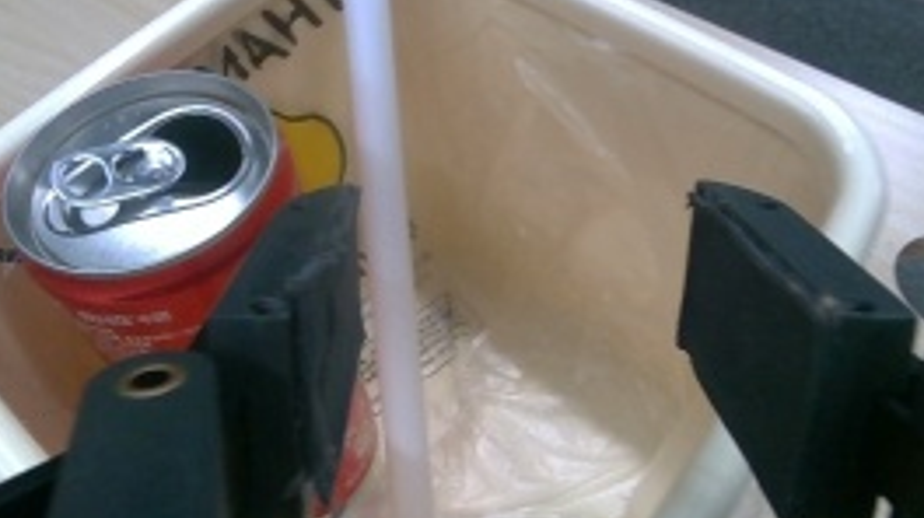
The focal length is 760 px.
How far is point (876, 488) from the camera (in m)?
0.072
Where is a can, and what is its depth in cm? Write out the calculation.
Pixel: (148, 187)
Edges: (56, 295), (254, 97)
Apparent span = sqrt((254 - 56)**2 + (295 - 97)**2) = 280 px
Actual span ~ 5.5 cm
Distance from the camera = focal length * actual span / apparent span = 760 * 5.5 / 280 = 14.9 cm
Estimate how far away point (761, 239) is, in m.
0.083
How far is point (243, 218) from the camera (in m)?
0.142
